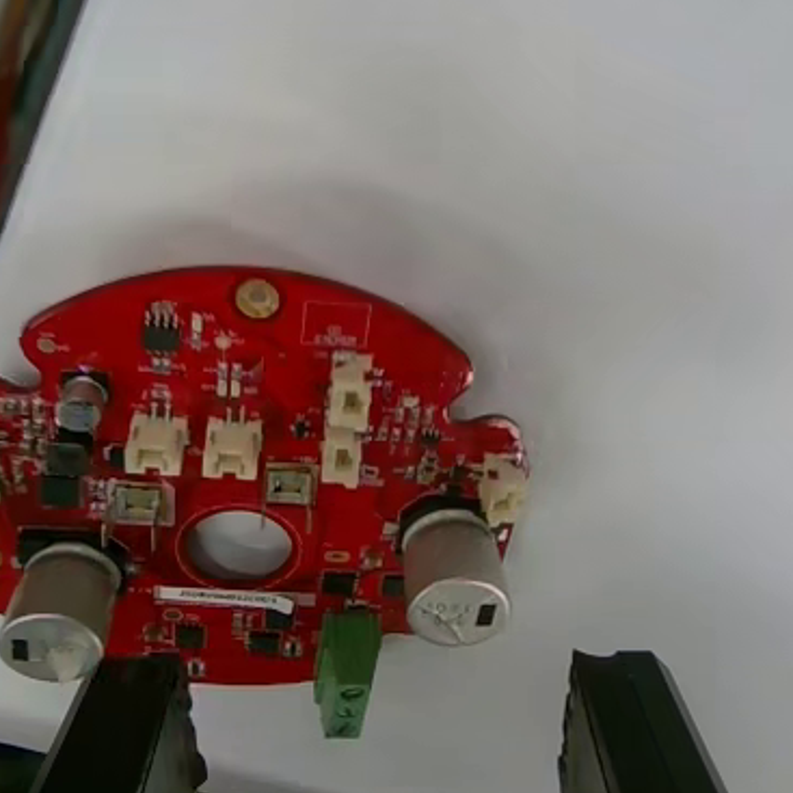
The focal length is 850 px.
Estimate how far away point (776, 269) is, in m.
0.143
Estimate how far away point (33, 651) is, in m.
0.131
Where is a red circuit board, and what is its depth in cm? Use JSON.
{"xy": [275, 353], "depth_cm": 12.4}
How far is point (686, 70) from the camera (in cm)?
12.9
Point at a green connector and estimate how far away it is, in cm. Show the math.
Location: (348, 655)
Edge pixels: (337, 738), (353, 612)
Span in the image = √((353 - 337)² + (738 - 612)²) = 127 px
Physical span ≈ 2.3 cm
Distance = focal length × physical span / span in the image = 850 × 2.3 / 127 = 15.4 cm
